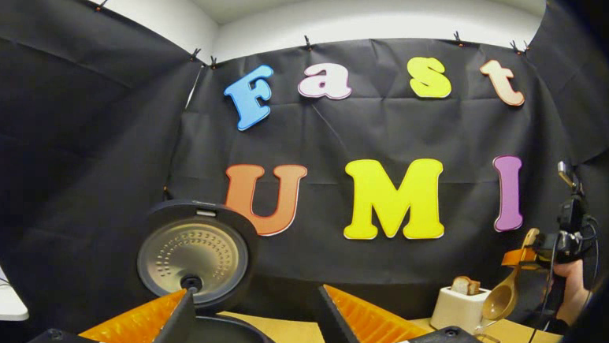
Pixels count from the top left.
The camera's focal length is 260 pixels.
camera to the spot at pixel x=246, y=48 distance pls around 1629mm
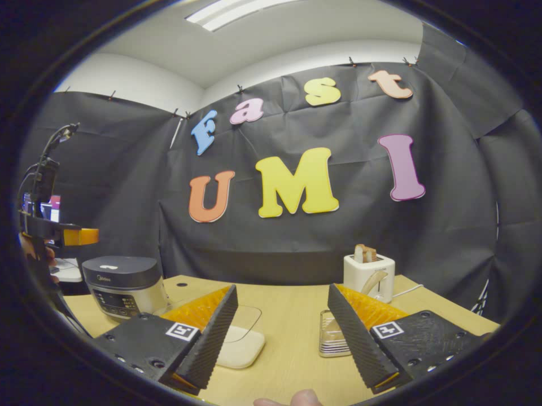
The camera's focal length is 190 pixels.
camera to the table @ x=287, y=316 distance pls around 443mm
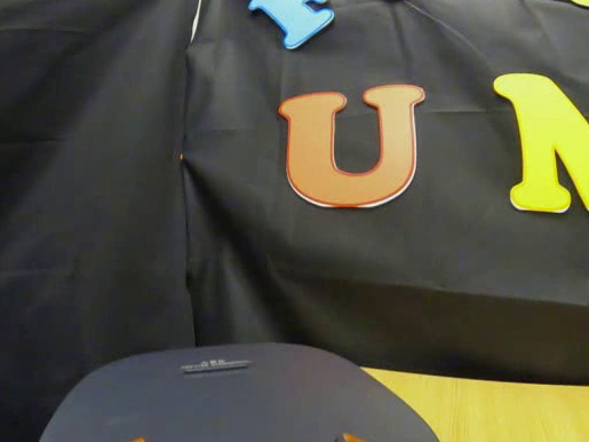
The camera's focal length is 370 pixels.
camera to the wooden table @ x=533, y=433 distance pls around 346mm
